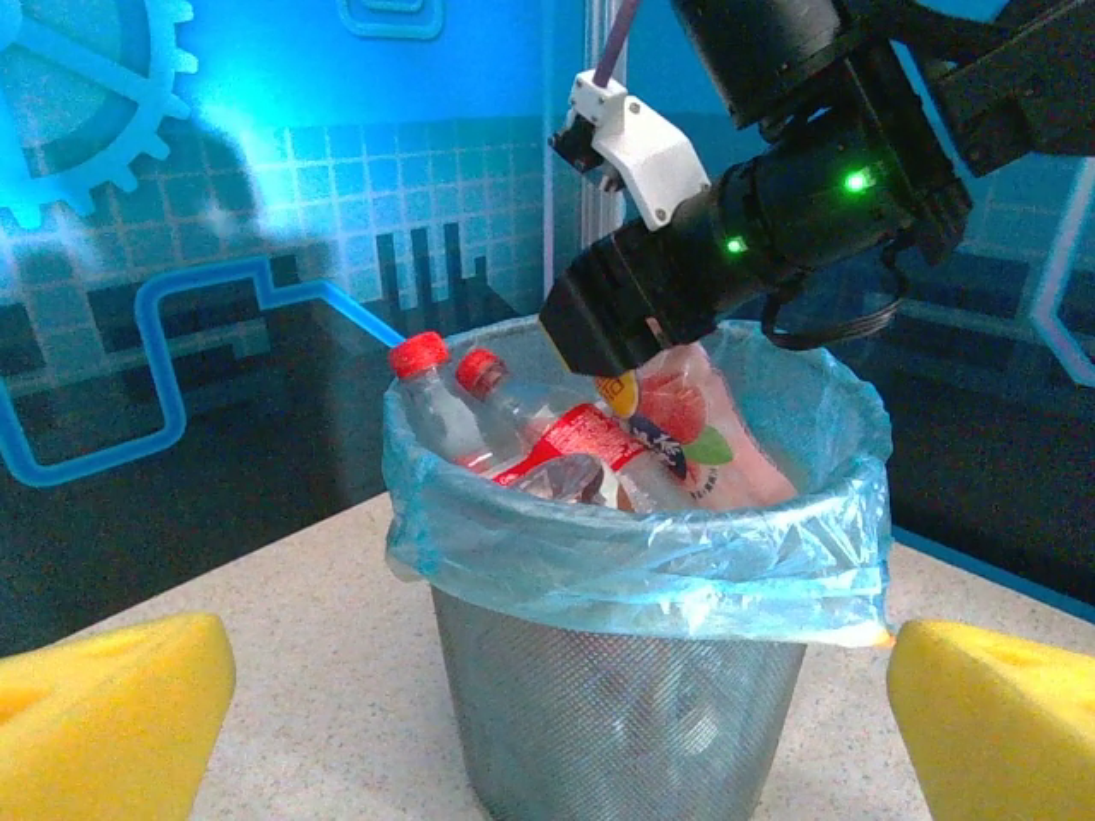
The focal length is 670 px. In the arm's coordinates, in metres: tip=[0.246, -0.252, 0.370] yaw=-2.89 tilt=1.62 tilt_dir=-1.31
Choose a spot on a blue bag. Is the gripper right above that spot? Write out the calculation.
Blue bag: at (633, 555)
Spot straight below the gripper: below the image
Offset right in the image ≈ 0.030 m
Offset up in the image ≈ 0.139 m
Image right, in the arm's axes = (cos(yaw), sin(yaw)) = (cos(-2.89), sin(-2.89)) = (-0.969, -0.249)
Image up, in the arm's axes = (-sin(yaw), cos(yaw)) = (0.249, -0.969)
Move = offset right × image right + offset up × image up = 0.030 × (-0.969, -0.249) + 0.139 × (0.249, -0.969) = (0.006, -0.142) m
Goal = tip + move = (0.246, -0.252) + (0.006, -0.142) = (0.252, -0.394) m
Length of the move = √(0.006² + (-0.142)²) = 0.142 m
Lined up (within 0.02 m)? 0.142 ≥ 0.02, so no
